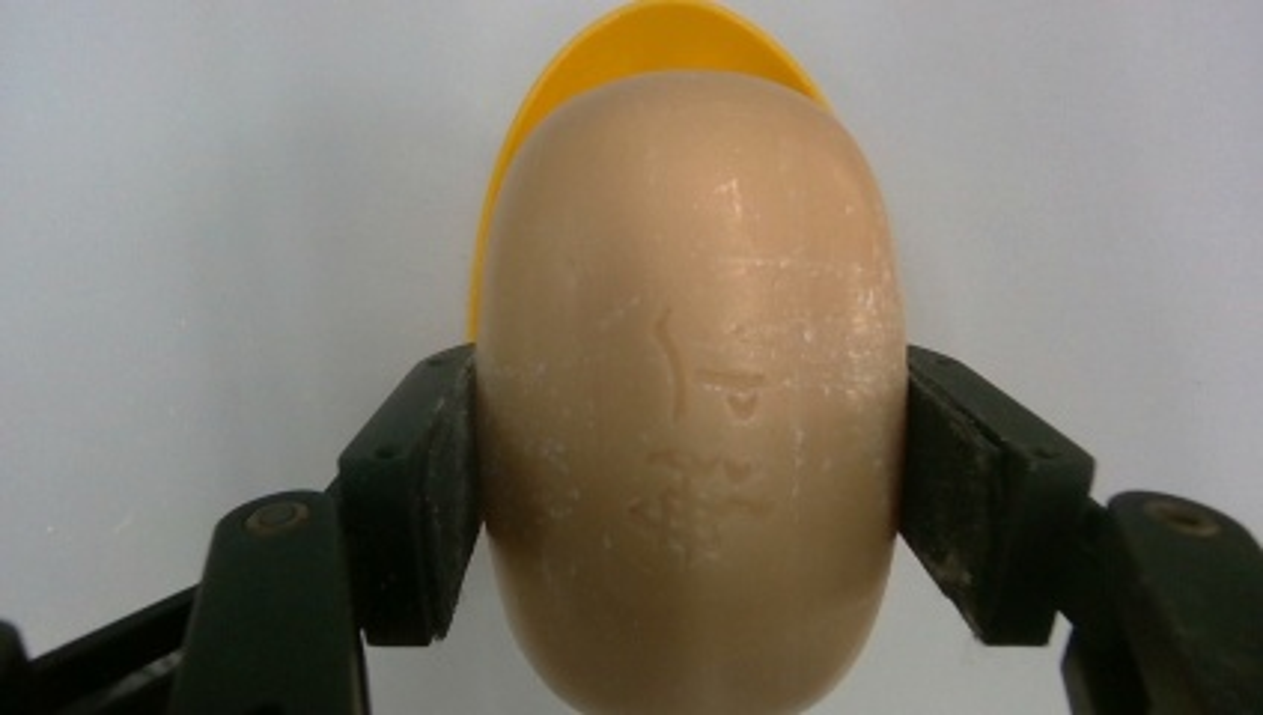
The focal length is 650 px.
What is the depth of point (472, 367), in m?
0.087
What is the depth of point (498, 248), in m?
0.075
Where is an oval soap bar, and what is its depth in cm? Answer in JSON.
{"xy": [689, 358], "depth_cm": 6.6}
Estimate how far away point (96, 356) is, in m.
0.159
